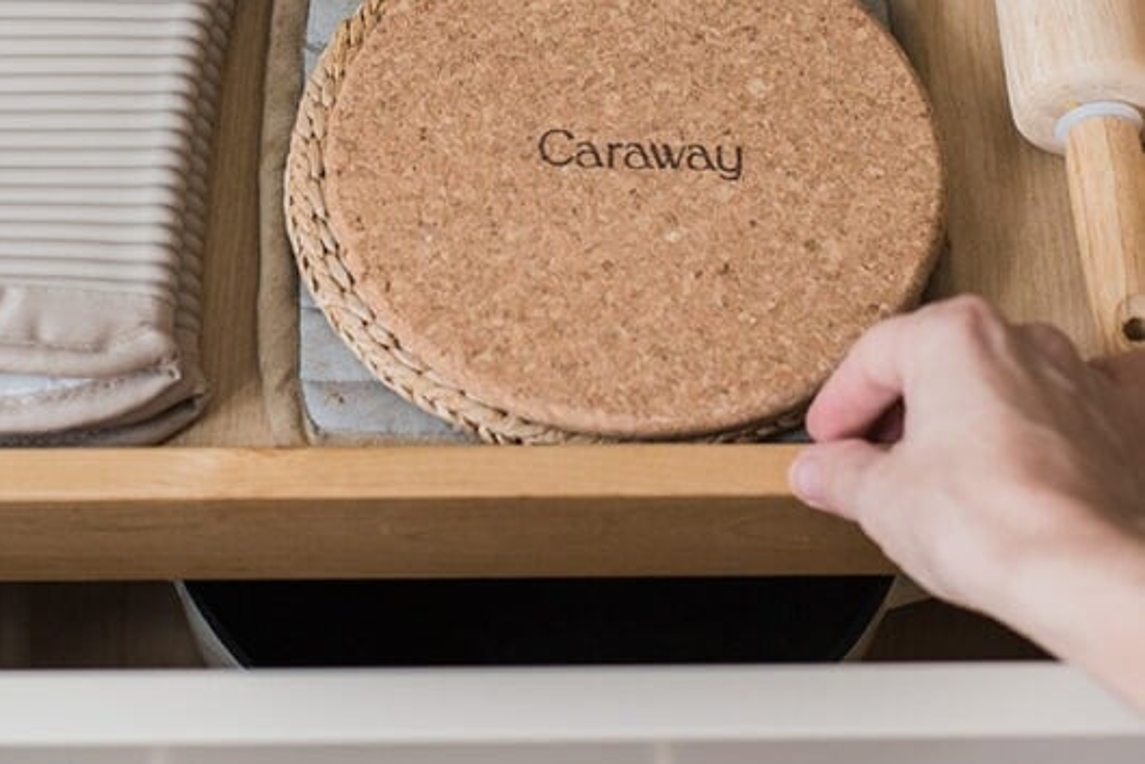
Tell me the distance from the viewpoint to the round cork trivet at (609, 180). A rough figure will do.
42 in
